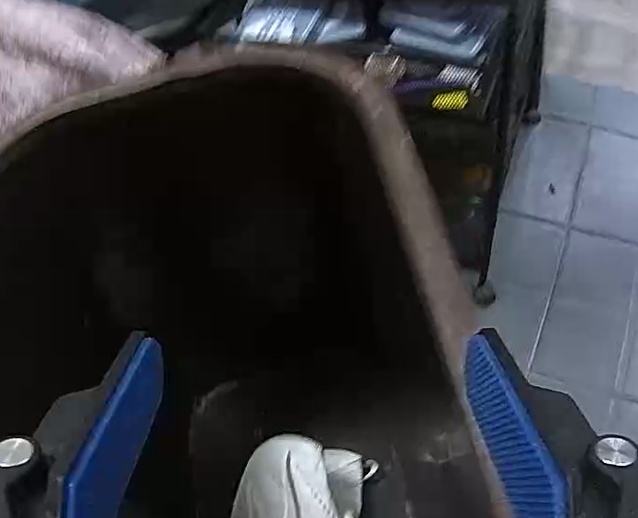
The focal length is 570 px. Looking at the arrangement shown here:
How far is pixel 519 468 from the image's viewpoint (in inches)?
3.20

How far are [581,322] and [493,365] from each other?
85.5 cm

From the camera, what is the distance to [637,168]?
1029 millimetres

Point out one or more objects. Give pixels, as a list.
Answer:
- white face mask [296, 512]

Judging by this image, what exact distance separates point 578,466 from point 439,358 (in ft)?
0.303

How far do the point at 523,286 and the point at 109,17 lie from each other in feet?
2.642

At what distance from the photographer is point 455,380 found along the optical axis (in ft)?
0.503

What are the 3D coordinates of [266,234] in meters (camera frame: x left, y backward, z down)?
(0.031, -0.336, -0.015)

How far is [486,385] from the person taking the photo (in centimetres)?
10.2

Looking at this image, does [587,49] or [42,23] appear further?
[587,49]

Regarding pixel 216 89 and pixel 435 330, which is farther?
pixel 216 89

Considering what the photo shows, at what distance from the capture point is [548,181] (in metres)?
1.040

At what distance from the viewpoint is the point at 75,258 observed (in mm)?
302

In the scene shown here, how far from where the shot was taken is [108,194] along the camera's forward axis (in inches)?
11.63

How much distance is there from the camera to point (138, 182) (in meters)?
0.297

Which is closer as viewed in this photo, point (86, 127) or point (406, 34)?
point (86, 127)

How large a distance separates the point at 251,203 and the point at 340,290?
9.1 centimetres

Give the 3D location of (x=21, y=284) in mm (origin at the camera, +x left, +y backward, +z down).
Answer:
(152, -261, 16)
